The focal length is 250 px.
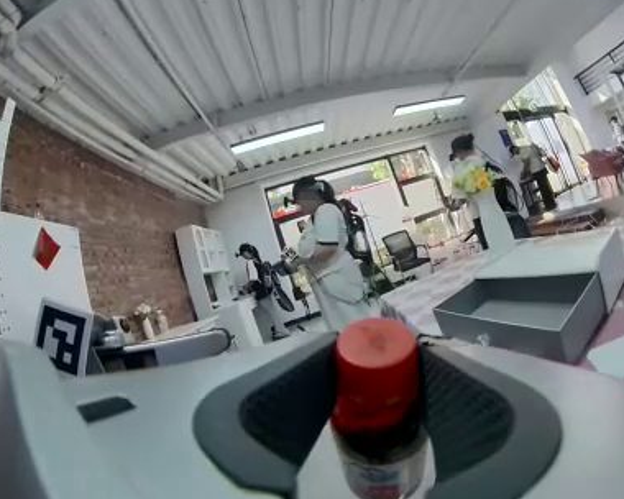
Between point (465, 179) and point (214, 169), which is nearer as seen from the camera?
point (465, 179)

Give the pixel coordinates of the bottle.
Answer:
(373, 432)

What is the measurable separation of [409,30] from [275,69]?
1495 millimetres

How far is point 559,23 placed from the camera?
1330 millimetres

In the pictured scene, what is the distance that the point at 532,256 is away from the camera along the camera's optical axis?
337 mm

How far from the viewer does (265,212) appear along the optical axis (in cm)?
467.0

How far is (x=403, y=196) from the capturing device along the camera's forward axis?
14.232 ft

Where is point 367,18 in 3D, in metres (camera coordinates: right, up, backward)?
(0.386, 2.113, -1.661)

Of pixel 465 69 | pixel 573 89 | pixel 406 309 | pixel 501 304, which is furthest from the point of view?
pixel 573 89

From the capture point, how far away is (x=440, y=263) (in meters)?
4.022

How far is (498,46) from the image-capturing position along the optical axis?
2.006 meters

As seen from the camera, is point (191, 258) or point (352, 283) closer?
point (352, 283)

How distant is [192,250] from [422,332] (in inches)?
138.24

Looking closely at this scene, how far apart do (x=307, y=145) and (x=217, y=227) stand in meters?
2.266

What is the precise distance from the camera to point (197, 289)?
11.191ft

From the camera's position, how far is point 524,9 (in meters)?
1.289

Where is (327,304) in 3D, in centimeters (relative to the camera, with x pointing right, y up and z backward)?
(8.9, -34.1, -155.2)

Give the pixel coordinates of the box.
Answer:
(547,304)

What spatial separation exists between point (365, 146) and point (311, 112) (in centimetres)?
159.6
